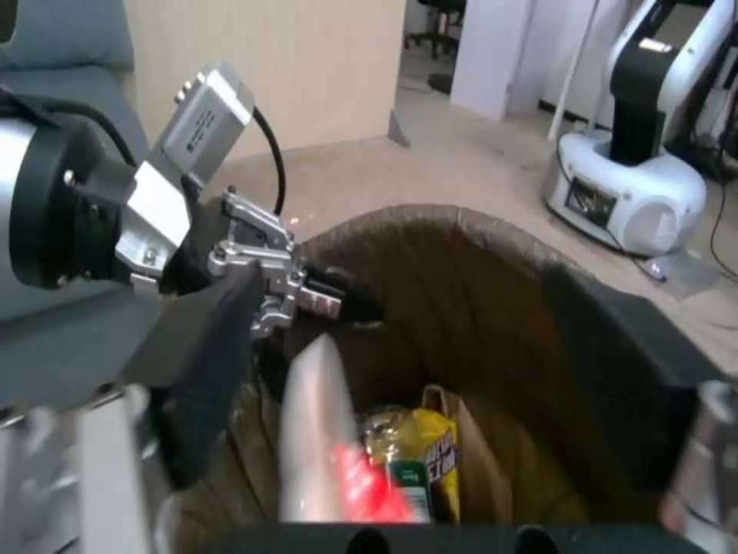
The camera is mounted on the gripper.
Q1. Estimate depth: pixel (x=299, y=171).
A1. about 4.9 feet

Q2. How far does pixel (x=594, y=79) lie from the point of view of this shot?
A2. about 7.9 feet

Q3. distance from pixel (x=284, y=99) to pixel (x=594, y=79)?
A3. about 6.7 feet

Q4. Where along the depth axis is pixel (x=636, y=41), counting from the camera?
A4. about 4.2 feet

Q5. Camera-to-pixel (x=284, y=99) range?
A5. about 4.9 feet

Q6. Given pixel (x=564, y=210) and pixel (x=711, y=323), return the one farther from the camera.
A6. pixel (x=564, y=210)

